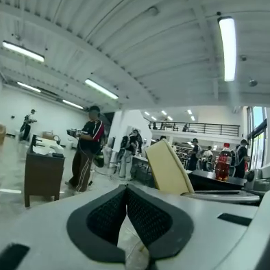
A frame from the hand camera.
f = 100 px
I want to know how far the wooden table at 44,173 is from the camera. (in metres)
0.93

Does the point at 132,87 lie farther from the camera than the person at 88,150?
Yes

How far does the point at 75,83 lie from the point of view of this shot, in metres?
3.12

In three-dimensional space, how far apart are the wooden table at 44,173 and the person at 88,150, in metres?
0.83

